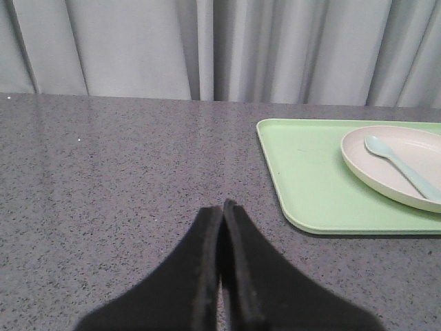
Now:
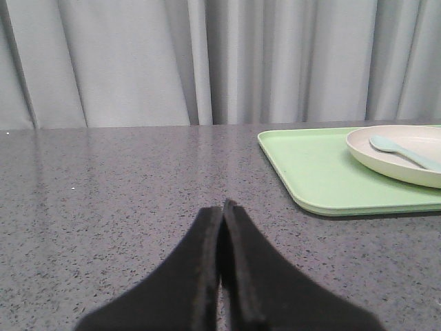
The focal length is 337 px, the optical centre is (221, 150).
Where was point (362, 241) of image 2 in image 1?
[339, 264]
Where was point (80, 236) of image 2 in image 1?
[86, 241]
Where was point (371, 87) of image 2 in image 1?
[376, 72]
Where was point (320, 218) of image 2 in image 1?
[305, 235]
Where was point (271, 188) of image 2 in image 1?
[264, 193]
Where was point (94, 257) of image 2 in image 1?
[99, 267]
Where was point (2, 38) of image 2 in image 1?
out of view
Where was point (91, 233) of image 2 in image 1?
[96, 237]
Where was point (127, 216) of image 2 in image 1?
[129, 219]
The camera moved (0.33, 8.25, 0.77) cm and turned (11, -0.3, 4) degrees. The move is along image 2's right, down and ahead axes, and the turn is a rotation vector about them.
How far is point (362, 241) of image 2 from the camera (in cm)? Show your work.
Match in image 1: (339, 264)
Lens distortion: small
With the camera's turn undone = (339, 264) rotated by (-11, 0.3, -4) degrees = (362, 333)
Disparity in y = 333 - 241 = 92 px
Pixels from centre = 333 - 150 = 183 px
Depth = (focal length * move down - pixels from centre * move ahead) / disparity = (337 * 8.25 - 183 * 0.77) / 92 = (2780.25 - 140.91) / 92 = 2639.34 / 92 = 28.7 cm
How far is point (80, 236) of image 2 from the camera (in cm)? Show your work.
Match in image 1: (86, 241)
Lens distortion: small
With the camera's turn undone = (86, 241) rotated by (-11, 0.3, -4) degrees = (87, 325)
Disparity in y = 325 - 236 = 89 px
Pixels from centre = 325 - 150 = 175 px
Depth = (focal length * move down - pixels from centre * move ahead) / disparity = (337 * 8.25 - 175 * 0.77) / 89 = (2780.25 - 134.75) / 89 = 2645.5 / 89 = 29.7 cm
